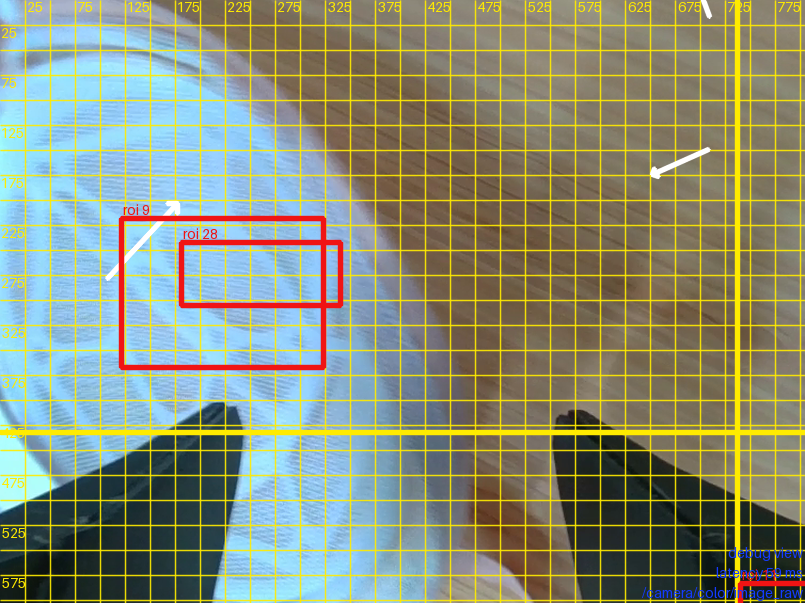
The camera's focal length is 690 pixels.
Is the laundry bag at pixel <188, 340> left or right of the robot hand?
left
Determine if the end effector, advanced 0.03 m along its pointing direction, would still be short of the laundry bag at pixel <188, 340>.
yes
